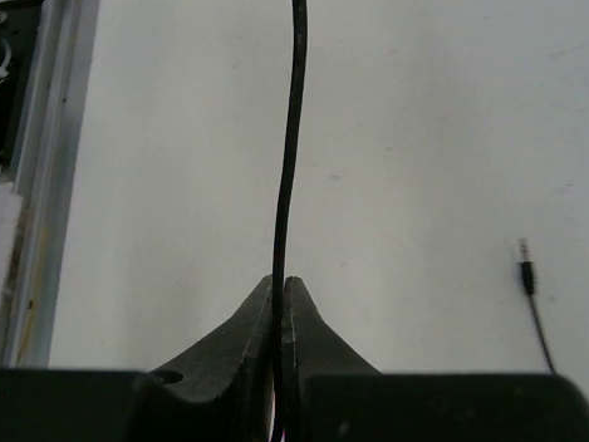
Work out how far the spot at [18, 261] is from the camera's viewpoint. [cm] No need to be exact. Approx. 37cm.
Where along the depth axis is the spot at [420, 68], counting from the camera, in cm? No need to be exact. Approx. 39cm.
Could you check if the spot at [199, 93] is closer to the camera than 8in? No.
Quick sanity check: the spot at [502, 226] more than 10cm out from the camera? Yes.
